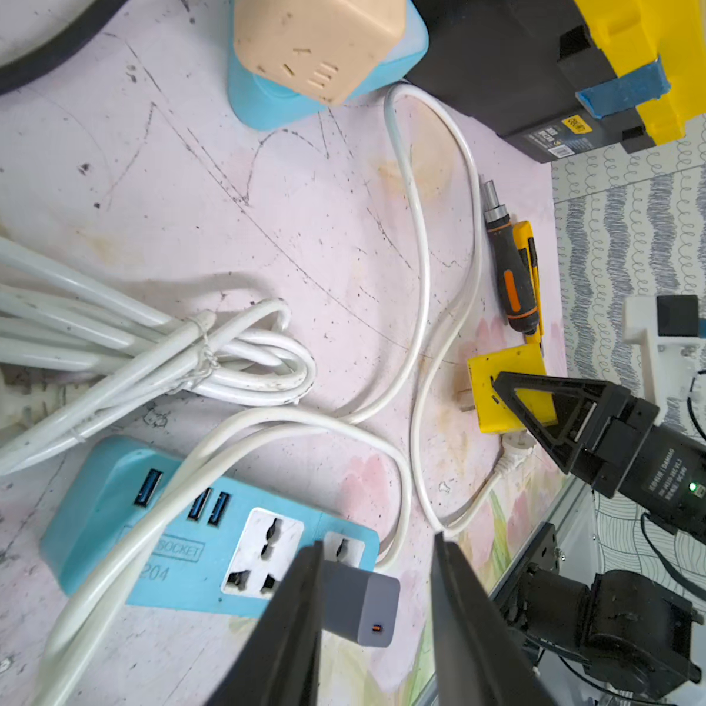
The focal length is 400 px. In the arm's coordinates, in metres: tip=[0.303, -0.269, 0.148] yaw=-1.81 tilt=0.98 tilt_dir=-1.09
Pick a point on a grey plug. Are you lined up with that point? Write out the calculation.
Grey plug: at (362, 605)
Spot straight below the gripper: (197, 495)
Error right in the image ≈ 0.067 m
Error up in the image ≈ -0.054 m
Image right, in the arm's axes = (cos(yaw), sin(yaw)) = (cos(-1.81), sin(-1.81)) = (-0.237, -0.972)
Image up, in the arm's axes = (-sin(yaw), cos(yaw)) = (0.972, -0.237)
Move = error right × image right + error up × image up = 0.067 × (-0.237, -0.972) + (-0.054) × (0.972, -0.237) = (-0.068, -0.052) m
Target = tip + move = (0.303, -0.269) + (-0.068, -0.052) = (0.235, -0.321) m
Length of the move = √((-0.068)² + (-0.052)²) = 0.086 m
Lined up (within 0.02 m)? 0.086 ≥ 0.02, so no
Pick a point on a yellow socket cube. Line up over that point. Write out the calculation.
Yellow socket cube: at (497, 417)
Spot straight below the gripper: (197, 495)
Error right in the image ≈ 0.257 m
Error up in the image ≈ 0.017 m
Image right, in the arm's axes = (cos(yaw), sin(yaw)) = (cos(-1.81), sin(-1.81)) = (-0.237, -0.972)
Image up, in the arm's axes = (-sin(yaw), cos(yaw)) = (0.972, -0.237)
Move = error right × image right + error up × image up = 0.257 × (-0.237, -0.972) + 0.017 × (0.972, -0.237) = (-0.044, -0.254) m
Target = tip + move = (0.303, -0.269) + (-0.044, -0.254) = (0.259, -0.523) m
Length of the move = √((-0.044)² + (-0.254)²) = 0.258 m
Lined up before the move (within 0.02 m)? 0.258 ≥ 0.02, so no
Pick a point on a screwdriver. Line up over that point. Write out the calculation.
Screwdriver: at (510, 276)
Spot straight below the gripper: (197, 495)
Error right in the image ≈ 0.318 m
Error up in the image ≈ 0.151 m
Image right, in the arm's axes = (cos(yaw), sin(yaw)) = (cos(-1.81), sin(-1.81)) = (-0.237, -0.972)
Image up, in the arm's axes = (-sin(yaw), cos(yaw)) = (0.972, -0.237)
Move = error right × image right + error up × image up = 0.318 × (-0.237, -0.972) + 0.151 × (0.972, -0.237) = (0.071, -0.345) m
Target = tip + move = (0.303, -0.269) + (0.071, -0.345) = (0.374, -0.614) m
Length of the move = √(0.071² + (-0.345)²) = 0.352 m
Lined up before the move (within 0.02 m)? 0.352 ≥ 0.02, so no
